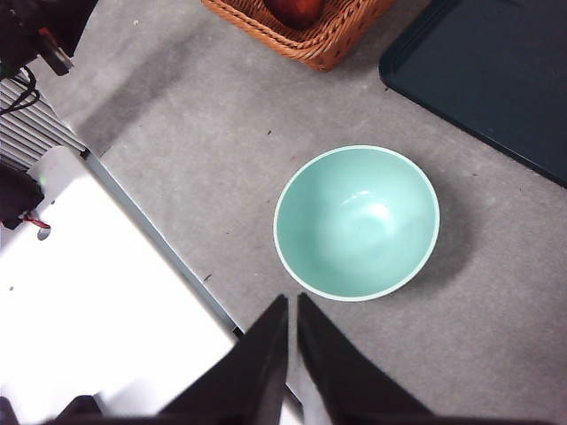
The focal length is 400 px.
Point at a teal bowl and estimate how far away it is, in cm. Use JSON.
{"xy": [357, 216], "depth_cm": 34.7}
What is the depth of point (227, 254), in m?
0.375
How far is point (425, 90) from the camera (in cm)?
36.6
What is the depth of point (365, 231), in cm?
34.0
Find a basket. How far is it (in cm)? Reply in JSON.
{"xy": [320, 46], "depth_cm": 35.0}
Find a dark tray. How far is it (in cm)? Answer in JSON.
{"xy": [481, 62], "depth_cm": 35.7}
